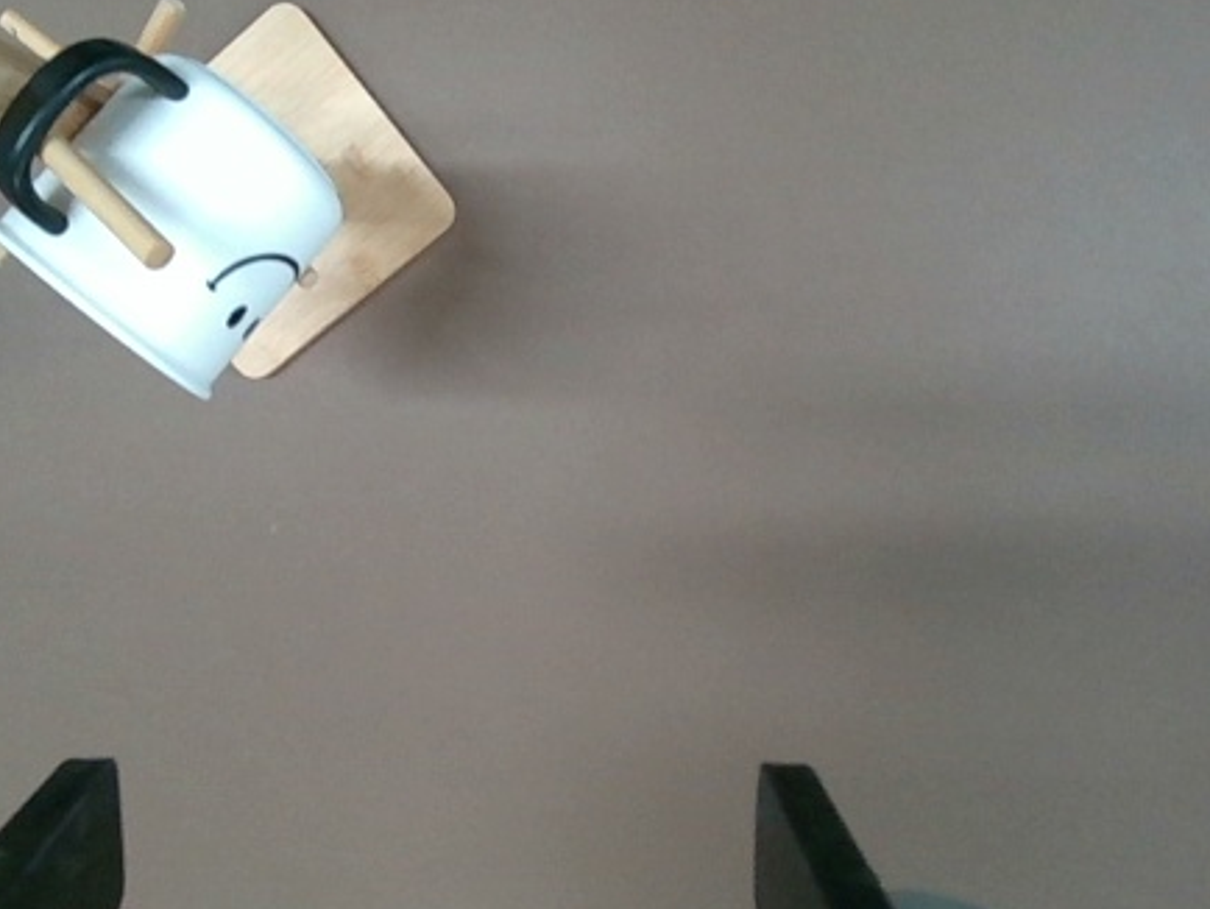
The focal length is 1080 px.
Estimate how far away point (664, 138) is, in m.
0.615
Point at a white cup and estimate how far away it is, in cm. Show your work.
Location: (249, 207)
Edges: (92, 319), (256, 107)
Apparent size = √((256 − 92)² + (319 − 107)²) = 268 px
Real size ≈ 8.7 cm
Distance from the camera = focal length × real size / apparent size = 1080 × 8.7 / 268 = 35.1 cm
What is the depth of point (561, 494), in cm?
63.7
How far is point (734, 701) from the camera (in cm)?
63.7
